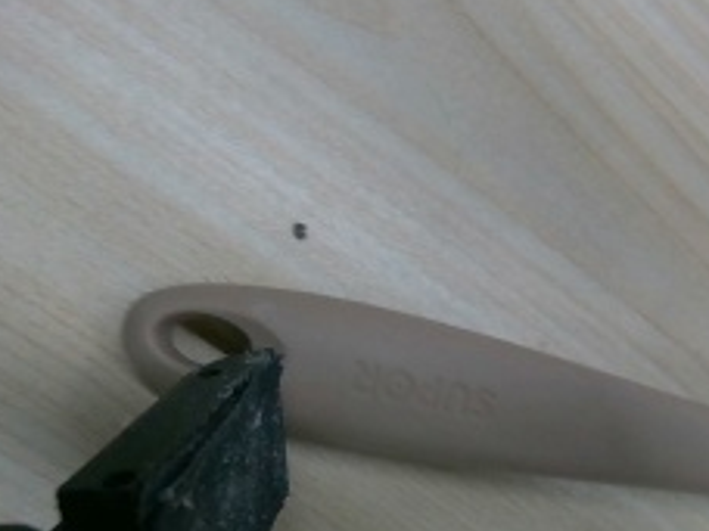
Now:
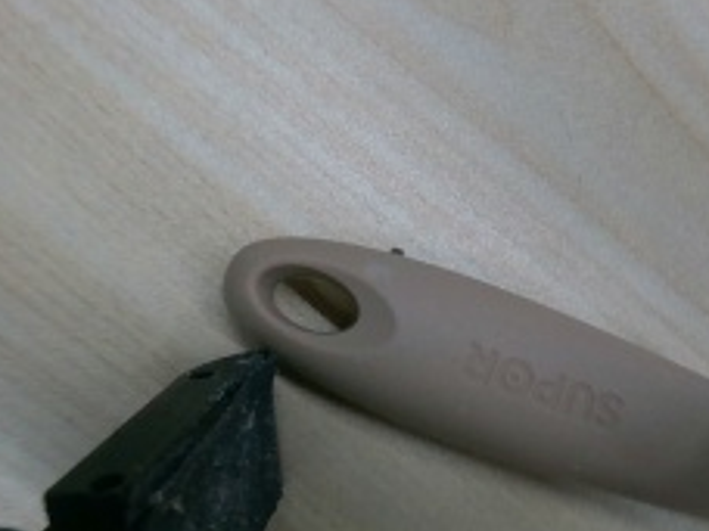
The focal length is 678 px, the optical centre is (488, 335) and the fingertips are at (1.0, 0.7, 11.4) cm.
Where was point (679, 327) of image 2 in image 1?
[555, 278]
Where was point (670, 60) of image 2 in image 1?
[529, 45]
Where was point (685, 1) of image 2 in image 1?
out of view
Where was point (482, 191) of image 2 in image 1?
[373, 168]
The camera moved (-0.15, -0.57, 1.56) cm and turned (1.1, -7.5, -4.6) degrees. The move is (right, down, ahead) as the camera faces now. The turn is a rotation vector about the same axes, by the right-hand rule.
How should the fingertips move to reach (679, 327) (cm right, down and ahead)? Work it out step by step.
Match in image 1: (555, 278)
Lens distortion: small
With the camera's turn undone = (555, 278) rotated by (-1.1, 7.5, 4.6) degrees = (650, 299)
Disparity in x = 650 − 679 = -29 px
Pixels from centre = 650 − 488 = 162 px
Depth = (focal length × move right − pixels from centre × move ahead) / disparity = (678 × (-0.15) − 162 × 1.56) / (-29) = (-101.7 − 252.72) / (-29) = -354.42 / (-29) = 12.2 cm
Right of the camera = (x − centre x) × depth / focal length = (679 − 488) × 12.2 / 678 = 3.4 cm
Down from the camera = (y − centre y) × depth / focal length = (327 − 335) × 12.2 / 678 = -0.1 cm
From the fingertips = (right, down, depth) − fingertips = (3.4, -0.1, 12.2) − (1.0, 0.7, 11.4) = (2.4, -0.8, 0.8) cm
If I closed now, would that point be between the fingertips? maybe
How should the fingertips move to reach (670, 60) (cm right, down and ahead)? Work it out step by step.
Match in image 1: (529, 45)
Lens distortion: small
With the camera's turn undone = (529, 45) rotated by (-1.1, 7.5, 4.6) degrees = (642, 63)
Disparity in x = 642 − 670 = -28 px
Pixels from centre = 642 − 488 = 154 px
Depth = (focal length × move right − pixels from centre × move ahead) / disparity = (678 × (-0.15) − 154 × 1.56) / (-28) = (-101.7 − 240.24) / (-28) = -341.94 / (-28) = 12.2 cm
Right of the camera = (x − centre x) × depth / focal length = (670 − 488) × 12.2 / 678 = 3.3 cm
Down from the camera = (y − centre y) × depth / focal length = (60 − 335) × 12.2 / 678 = -4.9 cm
From the fingertips = (right, down, depth) − fingertips = (3.3, -4.9, 12.2) − (1.0, 0.7, 11.4) = (2.3, -5.6, 0.8) cm
If I closed now, would that point be between the fingertips? no
